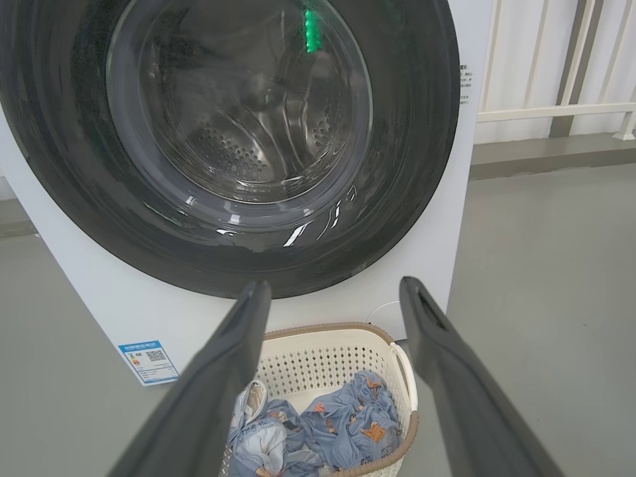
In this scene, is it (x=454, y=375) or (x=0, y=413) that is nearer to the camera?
(x=454, y=375)

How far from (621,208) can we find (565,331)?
26.52 inches

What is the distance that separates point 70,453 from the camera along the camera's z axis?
0.54 metres

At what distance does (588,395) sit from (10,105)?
2.860 feet

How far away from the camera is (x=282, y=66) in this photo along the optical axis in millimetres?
396

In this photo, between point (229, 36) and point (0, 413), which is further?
point (0, 413)

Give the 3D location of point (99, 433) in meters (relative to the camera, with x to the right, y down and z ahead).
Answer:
(-0.363, 0.326, 0.565)

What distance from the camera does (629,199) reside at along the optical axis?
39.89 inches

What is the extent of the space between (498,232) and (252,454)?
87.0 centimetres

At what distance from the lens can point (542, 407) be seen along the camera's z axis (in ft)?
1.64

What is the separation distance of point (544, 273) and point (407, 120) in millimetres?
650

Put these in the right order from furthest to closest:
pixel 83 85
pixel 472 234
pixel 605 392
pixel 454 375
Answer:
1. pixel 472 234
2. pixel 605 392
3. pixel 83 85
4. pixel 454 375

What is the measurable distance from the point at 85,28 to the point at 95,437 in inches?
23.74

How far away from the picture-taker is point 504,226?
0.97 meters

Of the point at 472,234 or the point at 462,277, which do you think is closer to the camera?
the point at 462,277

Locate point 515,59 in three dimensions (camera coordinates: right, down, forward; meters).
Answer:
(0.777, -0.706, 1.200)

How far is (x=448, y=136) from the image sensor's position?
1.208 ft

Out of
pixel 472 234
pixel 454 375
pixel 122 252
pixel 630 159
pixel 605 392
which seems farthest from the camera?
pixel 630 159

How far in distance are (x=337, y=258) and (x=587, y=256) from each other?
0.77 meters

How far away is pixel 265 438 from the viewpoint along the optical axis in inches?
17.21

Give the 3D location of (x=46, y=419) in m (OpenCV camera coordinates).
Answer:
(-0.481, 0.320, 0.599)

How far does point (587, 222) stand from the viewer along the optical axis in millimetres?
929

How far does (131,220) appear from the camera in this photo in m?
0.42
